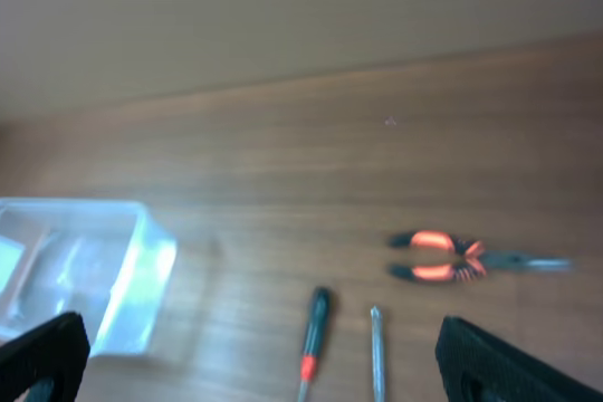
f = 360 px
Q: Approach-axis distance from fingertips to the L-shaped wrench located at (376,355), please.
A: Approximately 202 mm.
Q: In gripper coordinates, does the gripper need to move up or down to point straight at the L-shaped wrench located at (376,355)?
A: Down.
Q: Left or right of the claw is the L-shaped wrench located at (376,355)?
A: Right.
